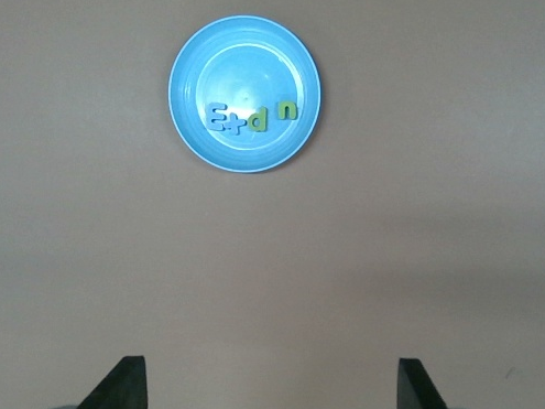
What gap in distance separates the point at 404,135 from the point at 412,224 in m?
0.124

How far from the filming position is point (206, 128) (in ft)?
1.935

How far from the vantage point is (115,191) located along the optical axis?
0.618 m

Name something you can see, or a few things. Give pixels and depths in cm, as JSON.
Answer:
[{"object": "blue plate", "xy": [186, 56], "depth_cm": 57.0}]

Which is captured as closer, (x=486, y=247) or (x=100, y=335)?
(x=486, y=247)

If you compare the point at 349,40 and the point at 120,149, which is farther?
the point at 120,149

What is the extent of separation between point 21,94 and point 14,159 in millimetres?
91

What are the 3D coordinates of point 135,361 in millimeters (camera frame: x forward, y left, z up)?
(145, 46, -53)

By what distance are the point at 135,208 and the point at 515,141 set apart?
53.5 centimetres

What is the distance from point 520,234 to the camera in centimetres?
57.3

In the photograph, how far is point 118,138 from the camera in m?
0.610

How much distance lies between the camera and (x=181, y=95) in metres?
0.579

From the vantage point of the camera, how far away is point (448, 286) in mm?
590

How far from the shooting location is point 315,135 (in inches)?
23.05

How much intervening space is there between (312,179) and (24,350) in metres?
0.504

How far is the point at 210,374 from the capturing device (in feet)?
2.082

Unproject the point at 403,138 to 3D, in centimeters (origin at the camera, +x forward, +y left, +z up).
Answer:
(57.5, -17.9, 9.0)
